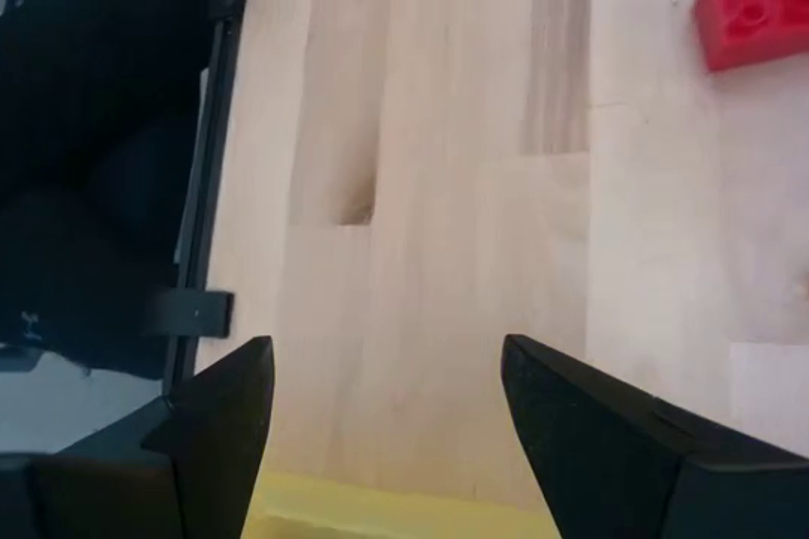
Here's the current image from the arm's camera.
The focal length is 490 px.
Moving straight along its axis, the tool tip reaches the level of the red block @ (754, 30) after 10.0 centimetres.
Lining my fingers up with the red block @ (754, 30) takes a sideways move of 14.0 centimetres right.
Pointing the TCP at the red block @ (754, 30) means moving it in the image up.
